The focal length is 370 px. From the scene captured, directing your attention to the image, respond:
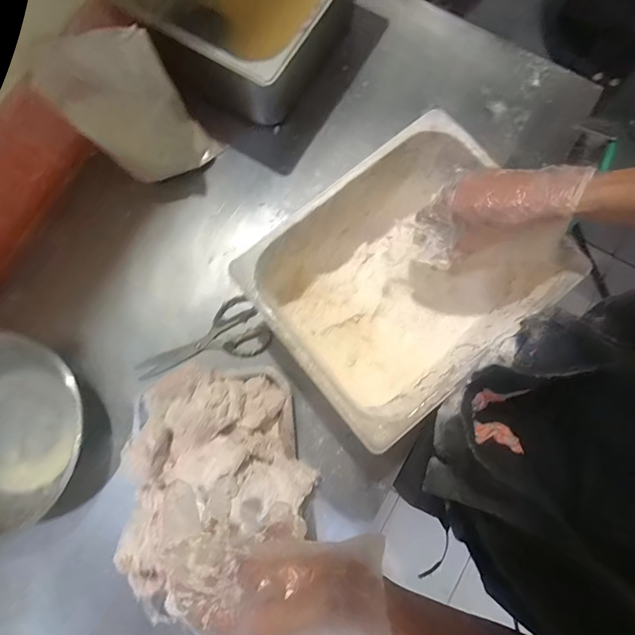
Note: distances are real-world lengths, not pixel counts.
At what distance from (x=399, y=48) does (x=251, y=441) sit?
2.283 ft

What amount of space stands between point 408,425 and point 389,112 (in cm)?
55.1

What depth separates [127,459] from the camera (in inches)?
17.74

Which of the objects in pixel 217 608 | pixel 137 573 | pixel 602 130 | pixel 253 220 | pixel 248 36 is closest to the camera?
pixel 217 608

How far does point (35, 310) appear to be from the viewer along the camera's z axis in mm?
570

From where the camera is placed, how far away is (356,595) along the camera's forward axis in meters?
0.25

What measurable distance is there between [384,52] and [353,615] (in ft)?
2.51

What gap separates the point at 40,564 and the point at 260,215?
58.7 centimetres

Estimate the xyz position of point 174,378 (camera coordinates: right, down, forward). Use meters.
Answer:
(-0.191, 0.082, 0.489)

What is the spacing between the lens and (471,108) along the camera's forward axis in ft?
2.03

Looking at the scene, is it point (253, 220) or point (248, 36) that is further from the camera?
point (248, 36)

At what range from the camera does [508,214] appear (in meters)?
0.37

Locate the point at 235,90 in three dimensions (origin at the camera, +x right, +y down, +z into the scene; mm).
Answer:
(-125, -348, 560)

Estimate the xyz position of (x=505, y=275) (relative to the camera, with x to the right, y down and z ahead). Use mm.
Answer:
(263, -58, 510)

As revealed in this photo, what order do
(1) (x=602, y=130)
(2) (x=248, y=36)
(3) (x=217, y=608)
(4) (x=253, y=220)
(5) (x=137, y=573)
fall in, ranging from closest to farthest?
(3) (x=217, y=608), (5) (x=137, y=573), (4) (x=253, y=220), (2) (x=248, y=36), (1) (x=602, y=130)

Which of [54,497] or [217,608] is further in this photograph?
[54,497]

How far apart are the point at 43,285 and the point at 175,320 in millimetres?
215

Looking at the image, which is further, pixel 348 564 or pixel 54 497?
pixel 54 497

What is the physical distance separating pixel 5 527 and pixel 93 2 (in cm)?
68.4

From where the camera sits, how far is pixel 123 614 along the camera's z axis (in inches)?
20.17

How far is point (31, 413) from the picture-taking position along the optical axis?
0.52m

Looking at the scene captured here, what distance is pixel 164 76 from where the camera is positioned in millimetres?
437

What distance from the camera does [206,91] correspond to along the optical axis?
1.810 ft
